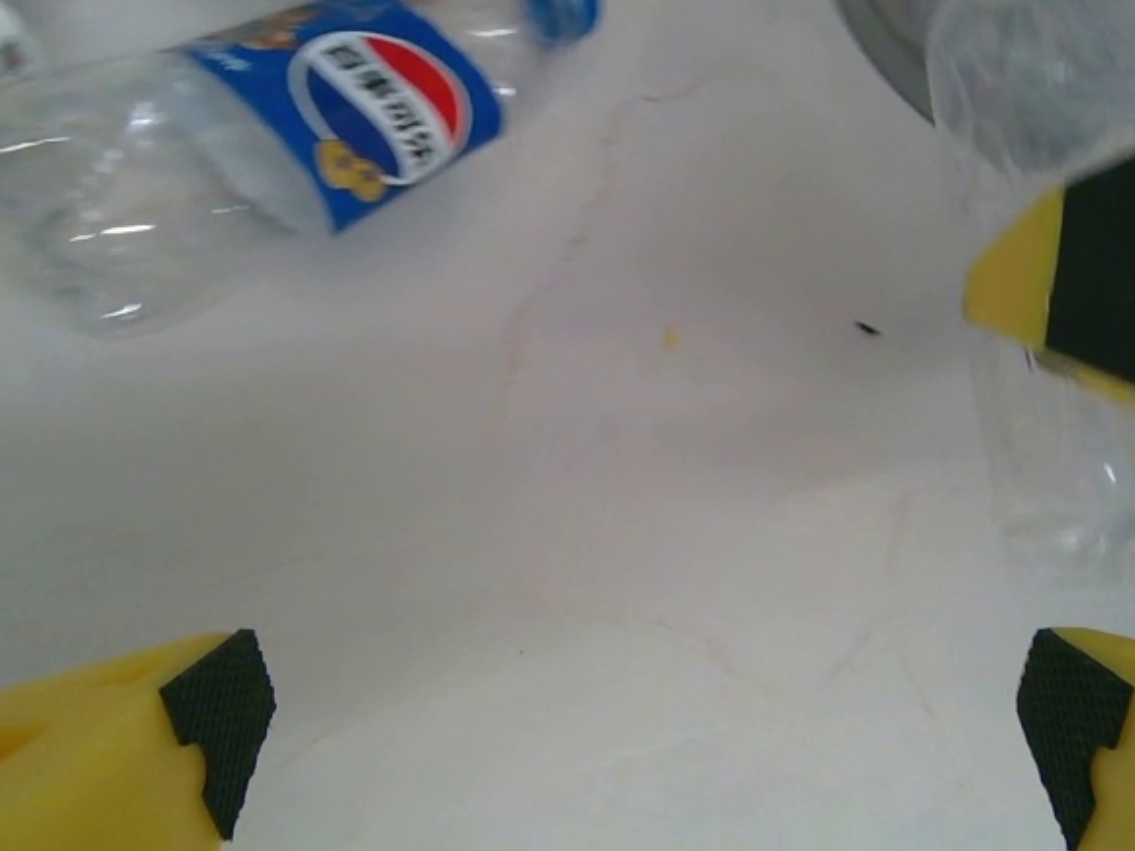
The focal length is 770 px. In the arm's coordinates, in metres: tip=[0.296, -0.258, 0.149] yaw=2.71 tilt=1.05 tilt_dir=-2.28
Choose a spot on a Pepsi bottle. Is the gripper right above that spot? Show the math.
Pepsi bottle: at (151, 169)
Going straight down, the gripper lands at: (417, 760)
Offset right in the image ≈ -0.095 m
Offset up in the image ≈ 0.131 m
Image right, in the arm's axes = (cos(yaw), sin(yaw)) = (cos(2.71), sin(2.71)) = (-0.908, 0.418)
Image up, in the arm's axes = (-sin(yaw), cos(yaw)) = (-0.418, -0.908)
Move = offset right * image right + offset up * image up = -0.095 * (-0.908, 0.418) + 0.131 * (-0.418, -0.908) = (0.032, -0.159) m
Goal = tip + move = (0.296, -0.258) + (0.032, -0.159) = (0.328, -0.417) m
Length of the move = sqrt(0.032^2 + (-0.159)^2) = 0.162 m
Lined up (within 0.02 m)? 0.162 >= 0.02, so no
